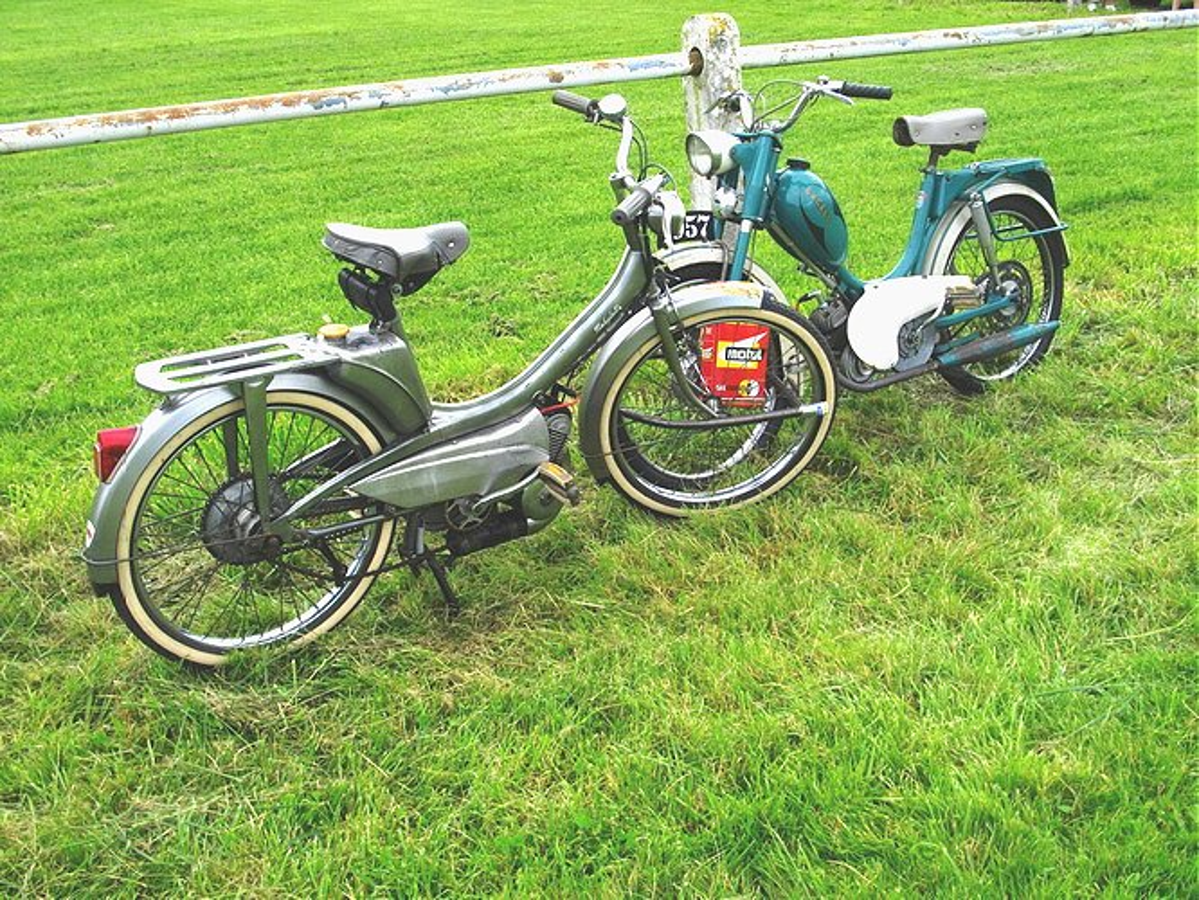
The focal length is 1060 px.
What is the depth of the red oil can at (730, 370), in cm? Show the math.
Edge pixels: (735, 322), (735, 407)
Physical size ≈ 29.0 cm
Size in the image = 407 − 322 = 85 px
Depth = focal length × physical size ÷ size in the image = 1060 × 29.0 ÷ 85 = 361.6 cm
